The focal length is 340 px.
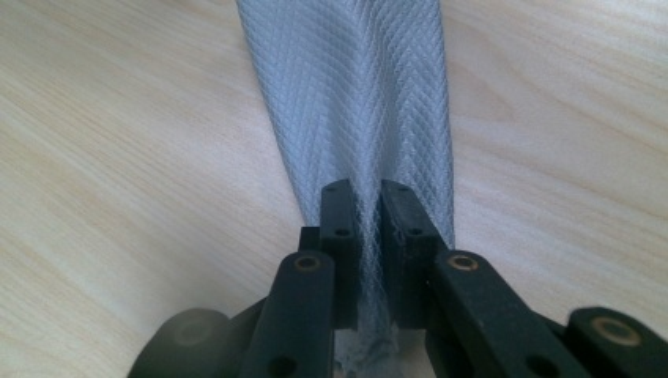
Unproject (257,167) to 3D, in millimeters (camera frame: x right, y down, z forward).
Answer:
(-28, -8, 128)

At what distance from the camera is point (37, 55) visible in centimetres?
15.2

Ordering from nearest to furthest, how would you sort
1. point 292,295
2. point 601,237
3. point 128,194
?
point 292,295 → point 601,237 → point 128,194

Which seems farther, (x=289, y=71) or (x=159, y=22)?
(x=159, y=22)

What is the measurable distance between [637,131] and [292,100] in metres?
0.12

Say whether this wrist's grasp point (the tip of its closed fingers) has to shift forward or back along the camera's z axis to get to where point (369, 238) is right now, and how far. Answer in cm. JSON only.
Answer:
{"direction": "back", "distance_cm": 1.9}

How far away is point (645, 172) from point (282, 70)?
12.6 cm

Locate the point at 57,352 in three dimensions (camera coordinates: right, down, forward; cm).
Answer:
(-9.6, 5.7, 11.8)

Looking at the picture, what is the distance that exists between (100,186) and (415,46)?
0.13 m

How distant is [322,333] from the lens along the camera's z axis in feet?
0.17

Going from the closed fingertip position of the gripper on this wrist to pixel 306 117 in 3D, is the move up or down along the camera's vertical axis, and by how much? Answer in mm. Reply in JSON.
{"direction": "up", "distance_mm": 29}

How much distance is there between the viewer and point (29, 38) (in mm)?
155

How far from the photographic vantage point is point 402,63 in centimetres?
10.8

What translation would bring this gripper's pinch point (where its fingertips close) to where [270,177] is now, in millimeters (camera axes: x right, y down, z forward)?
(-32, -11, 14)

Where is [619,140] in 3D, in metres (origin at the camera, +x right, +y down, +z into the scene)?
(0.099, -0.016, 0.117)

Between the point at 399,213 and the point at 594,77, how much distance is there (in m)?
0.10

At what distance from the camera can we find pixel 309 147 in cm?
10.6

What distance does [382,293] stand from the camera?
3.58 inches

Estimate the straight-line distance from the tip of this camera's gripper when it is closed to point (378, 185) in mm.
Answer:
19

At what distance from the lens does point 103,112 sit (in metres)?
0.14

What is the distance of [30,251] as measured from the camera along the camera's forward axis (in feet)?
0.42

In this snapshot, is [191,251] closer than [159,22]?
Yes

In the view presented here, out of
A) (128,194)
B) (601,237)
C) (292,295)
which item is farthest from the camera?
(128,194)

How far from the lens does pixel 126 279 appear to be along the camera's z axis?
4.81 inches

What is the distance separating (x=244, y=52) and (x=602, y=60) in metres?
0.14

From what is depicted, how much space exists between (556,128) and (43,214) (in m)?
0.20

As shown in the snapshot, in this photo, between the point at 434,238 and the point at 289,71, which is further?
the point at 289,71
